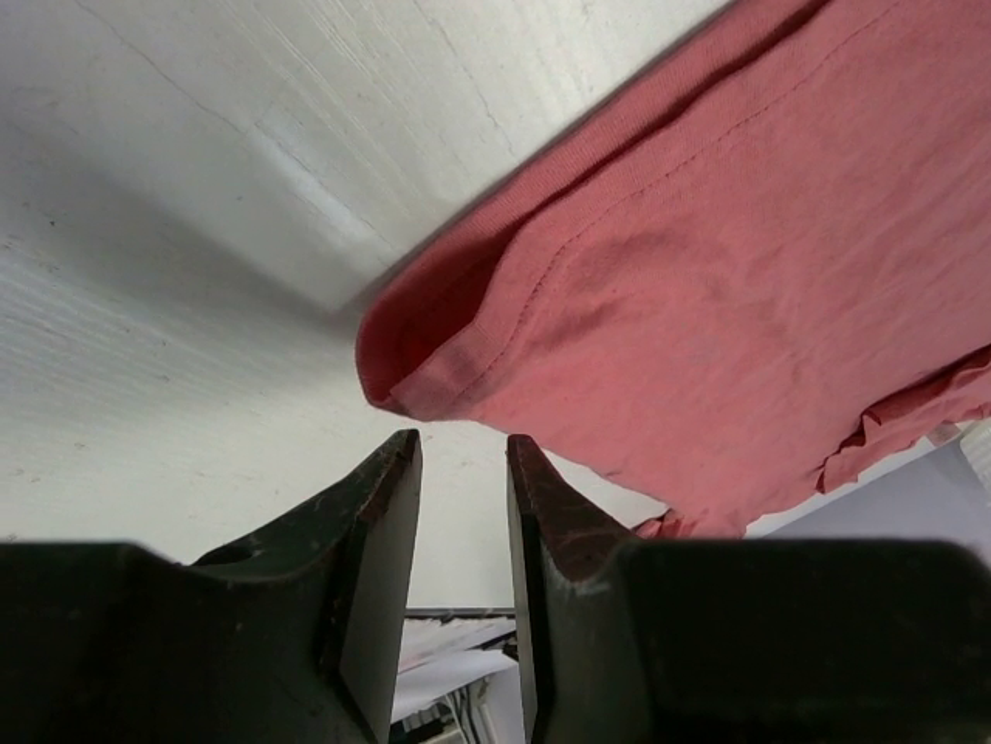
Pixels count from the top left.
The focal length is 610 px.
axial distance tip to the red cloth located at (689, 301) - 6 cm
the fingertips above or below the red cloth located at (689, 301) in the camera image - below
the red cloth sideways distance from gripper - 7 cm to the right
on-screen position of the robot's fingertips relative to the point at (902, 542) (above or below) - above
